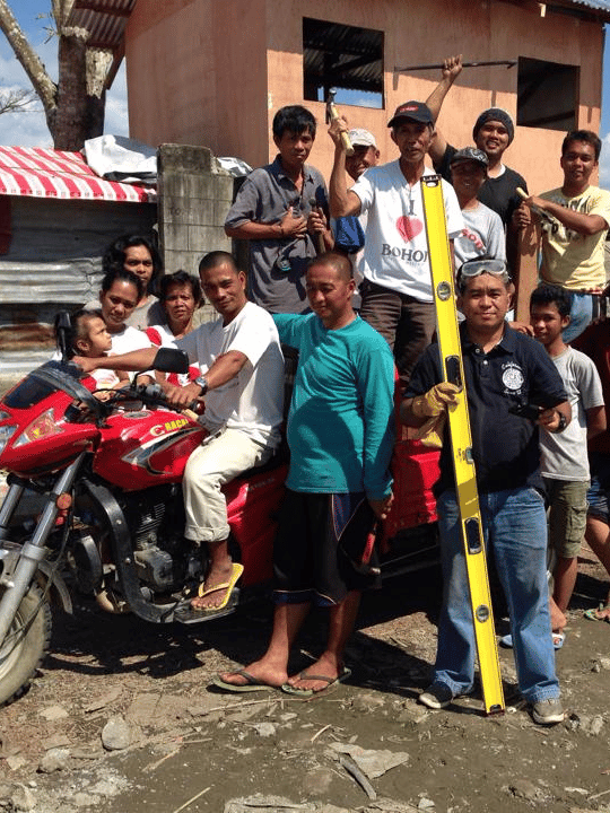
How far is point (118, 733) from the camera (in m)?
3.389
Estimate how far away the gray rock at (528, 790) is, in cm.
306.4
